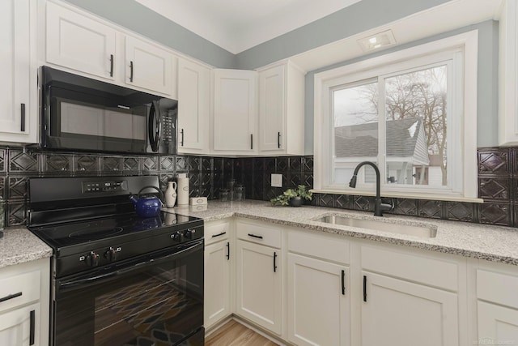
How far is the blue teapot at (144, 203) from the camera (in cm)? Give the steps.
Edges: (131, 201), (162, 201)
True size ≈ 21.9 cm
Size in the image = 162 - 131 = 31 px
Focal length ≈ 250 px
Distance from the camera = focal length * true size / size in the image = 250 * 21.9 / 31 = 176.6 cm
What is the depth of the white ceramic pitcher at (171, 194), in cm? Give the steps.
Edges: (170, 181), (170, 207)
True size ≈ 23.6 cm
Size in the image = 207 - 181 = 26 px
Distance from the camera = focal length * true size / size in the image = 250 * 23.6 / 26 = 226.9 cm
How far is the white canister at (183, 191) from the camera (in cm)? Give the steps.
Edges: (182, 173), (182, 206)
True size ≈ 29.9 cm
Size in the image = 206 - 173 = 33 px
Distance from the camera = focal length * true size / size in the image = 250 * 29.9 / 33 = 226.5 cm
